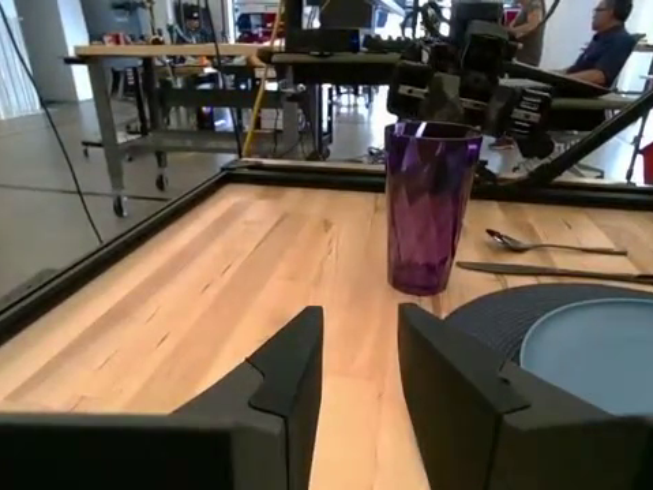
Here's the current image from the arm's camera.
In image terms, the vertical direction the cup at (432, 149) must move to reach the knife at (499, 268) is down.
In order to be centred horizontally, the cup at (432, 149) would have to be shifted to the left.
